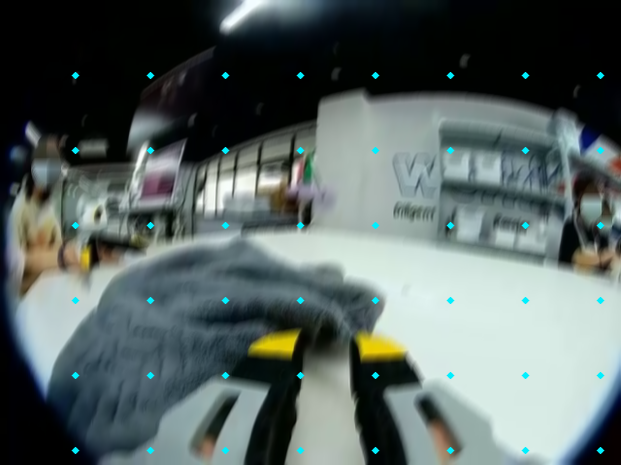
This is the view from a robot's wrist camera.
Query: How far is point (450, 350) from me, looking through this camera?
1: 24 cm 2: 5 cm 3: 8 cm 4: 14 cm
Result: 4
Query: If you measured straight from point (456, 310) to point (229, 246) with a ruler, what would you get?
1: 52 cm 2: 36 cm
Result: 2
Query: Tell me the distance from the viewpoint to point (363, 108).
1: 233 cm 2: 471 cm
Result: 1
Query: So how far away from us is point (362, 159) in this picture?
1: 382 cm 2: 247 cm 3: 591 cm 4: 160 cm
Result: 2
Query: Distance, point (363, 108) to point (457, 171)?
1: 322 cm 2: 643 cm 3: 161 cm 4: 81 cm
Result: 3
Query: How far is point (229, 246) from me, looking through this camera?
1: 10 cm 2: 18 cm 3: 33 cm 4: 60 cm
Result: 3
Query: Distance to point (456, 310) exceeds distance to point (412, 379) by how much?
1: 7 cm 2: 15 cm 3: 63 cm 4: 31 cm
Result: 2
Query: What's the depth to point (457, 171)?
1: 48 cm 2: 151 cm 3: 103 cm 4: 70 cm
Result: 2
